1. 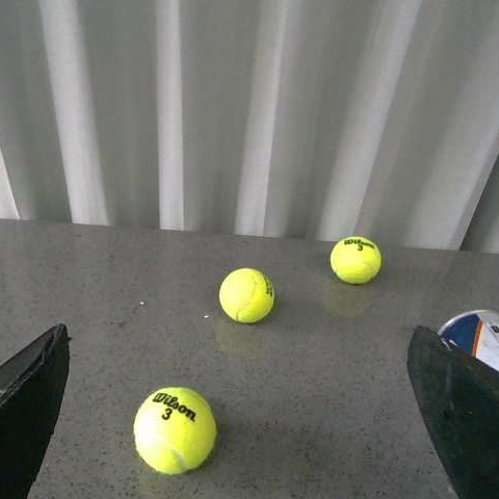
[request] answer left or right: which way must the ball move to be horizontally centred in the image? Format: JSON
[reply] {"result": "right"}
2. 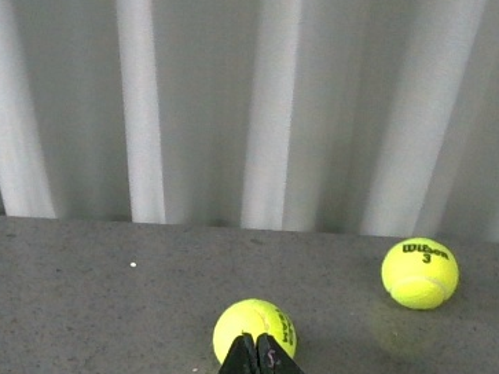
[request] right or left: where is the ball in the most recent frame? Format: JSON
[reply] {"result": "right"}
